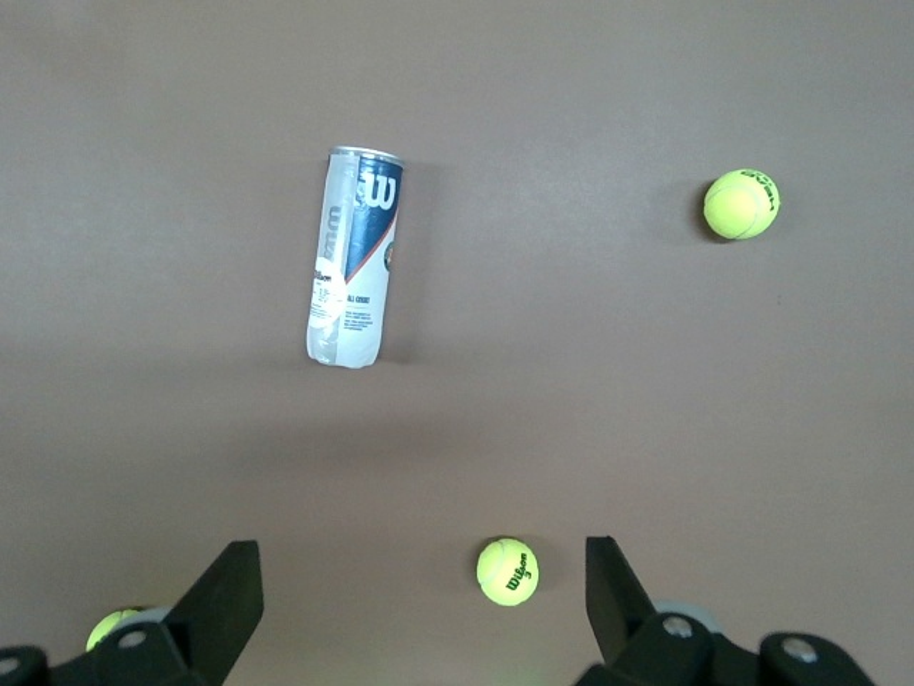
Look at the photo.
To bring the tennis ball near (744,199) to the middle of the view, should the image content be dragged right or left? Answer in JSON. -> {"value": "left"}
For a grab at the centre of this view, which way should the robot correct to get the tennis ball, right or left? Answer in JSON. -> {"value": "right"}
